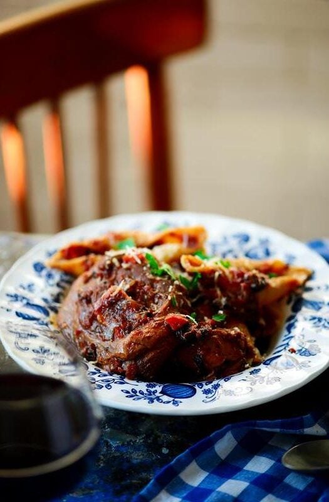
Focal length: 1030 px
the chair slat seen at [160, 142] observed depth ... 1149 millimetres
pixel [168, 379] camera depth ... 794 millimetres
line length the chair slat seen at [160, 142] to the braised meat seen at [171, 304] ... 379 millimetres
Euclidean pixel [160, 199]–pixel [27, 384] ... 533 millimetres
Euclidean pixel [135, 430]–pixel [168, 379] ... 49 millimetres
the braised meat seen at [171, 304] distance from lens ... 807 millimetres
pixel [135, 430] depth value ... 770 millimetres
